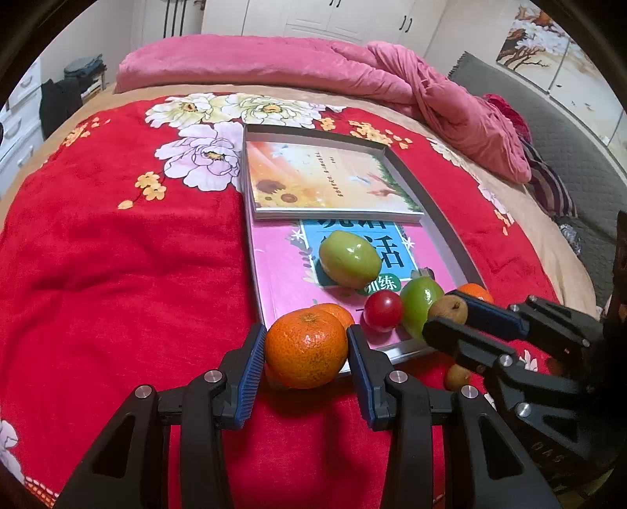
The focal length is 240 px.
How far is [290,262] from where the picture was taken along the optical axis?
199 millimetres

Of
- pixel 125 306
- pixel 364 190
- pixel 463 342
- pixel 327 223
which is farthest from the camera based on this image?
pixel 364 190

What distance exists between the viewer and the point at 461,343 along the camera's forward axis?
0.098 meters

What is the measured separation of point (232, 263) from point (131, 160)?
0.199 metres

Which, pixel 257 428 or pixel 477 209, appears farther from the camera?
pixel 477 209

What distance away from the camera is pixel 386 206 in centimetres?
26.2

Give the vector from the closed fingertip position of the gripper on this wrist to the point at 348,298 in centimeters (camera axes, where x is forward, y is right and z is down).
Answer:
(6.2, 3.2, -1.0)

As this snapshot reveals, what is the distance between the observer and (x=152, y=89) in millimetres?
389

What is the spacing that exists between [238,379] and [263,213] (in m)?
0.159

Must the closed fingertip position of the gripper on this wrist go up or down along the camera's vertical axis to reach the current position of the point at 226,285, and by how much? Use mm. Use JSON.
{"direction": "up", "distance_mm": 22}

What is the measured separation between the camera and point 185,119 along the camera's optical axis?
0.280 metres

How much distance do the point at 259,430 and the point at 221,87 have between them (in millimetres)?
657

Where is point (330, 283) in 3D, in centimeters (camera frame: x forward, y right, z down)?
(19.6, 1.8, 1.3)

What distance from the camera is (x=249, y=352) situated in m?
0.094

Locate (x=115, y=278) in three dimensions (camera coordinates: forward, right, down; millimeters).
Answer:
(153, -160, 9)

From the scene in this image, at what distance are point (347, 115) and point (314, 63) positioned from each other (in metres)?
0.286

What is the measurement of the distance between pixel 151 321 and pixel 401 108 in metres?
0.873

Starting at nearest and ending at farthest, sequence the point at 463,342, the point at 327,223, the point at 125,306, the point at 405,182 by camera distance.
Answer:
the point at 463,342 → the point at 125,306 → the point at 327,223 → the point at 405,182

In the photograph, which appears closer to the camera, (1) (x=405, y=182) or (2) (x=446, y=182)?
(1) (x=405, y=182)

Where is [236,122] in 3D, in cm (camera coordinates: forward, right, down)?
(30.7, -10.9, -22.0)

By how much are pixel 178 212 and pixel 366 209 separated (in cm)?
18.6

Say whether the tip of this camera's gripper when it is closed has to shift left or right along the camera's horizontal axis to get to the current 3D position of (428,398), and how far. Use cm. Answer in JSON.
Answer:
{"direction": "right", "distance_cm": 4.0}

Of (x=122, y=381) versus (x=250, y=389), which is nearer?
(x=250, y=389)

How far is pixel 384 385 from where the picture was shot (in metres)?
0.075

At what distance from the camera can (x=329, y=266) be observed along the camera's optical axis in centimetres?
18.0

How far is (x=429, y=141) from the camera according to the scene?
1.534 feet

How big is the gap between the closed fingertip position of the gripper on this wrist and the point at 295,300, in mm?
52
